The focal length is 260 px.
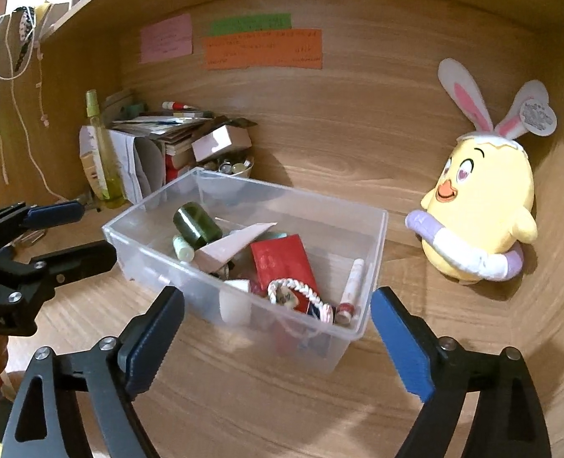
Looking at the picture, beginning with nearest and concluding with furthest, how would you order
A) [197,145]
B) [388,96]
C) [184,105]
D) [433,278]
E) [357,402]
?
1. [357,402]
2. [433,278]
3. [388,96]
4. [197,145]
5. [184,105]

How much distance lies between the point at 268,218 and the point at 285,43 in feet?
0.870

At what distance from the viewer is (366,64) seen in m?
0.291

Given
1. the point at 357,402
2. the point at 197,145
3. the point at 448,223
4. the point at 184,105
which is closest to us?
the point at 357,402

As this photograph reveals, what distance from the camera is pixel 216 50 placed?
1.159 feet

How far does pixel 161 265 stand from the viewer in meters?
0.201

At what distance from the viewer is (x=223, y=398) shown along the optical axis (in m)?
0.170

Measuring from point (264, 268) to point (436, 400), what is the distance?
8.69 inches

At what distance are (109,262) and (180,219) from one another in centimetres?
16.9

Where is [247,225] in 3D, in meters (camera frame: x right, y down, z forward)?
(-0.048, -0.005, 0.353)

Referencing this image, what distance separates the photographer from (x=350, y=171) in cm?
39.1

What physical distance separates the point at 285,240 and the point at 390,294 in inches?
7.33

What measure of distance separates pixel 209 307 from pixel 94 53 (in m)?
0.579

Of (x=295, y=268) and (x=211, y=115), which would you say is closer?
(x=295, y=268)

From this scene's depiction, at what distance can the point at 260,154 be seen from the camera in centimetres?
43.5

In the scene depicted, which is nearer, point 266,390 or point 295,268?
point 266,390

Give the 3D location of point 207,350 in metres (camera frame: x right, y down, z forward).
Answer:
(-0.066, 0.109, 0.207)

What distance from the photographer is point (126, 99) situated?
17.11 inches

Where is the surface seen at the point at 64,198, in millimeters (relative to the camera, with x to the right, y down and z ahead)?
(-462, -62, 402)

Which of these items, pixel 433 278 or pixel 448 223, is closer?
pixel 448 223

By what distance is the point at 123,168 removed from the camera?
0.365m

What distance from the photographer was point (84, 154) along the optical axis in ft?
1.300

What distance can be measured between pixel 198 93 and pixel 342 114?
263 mm
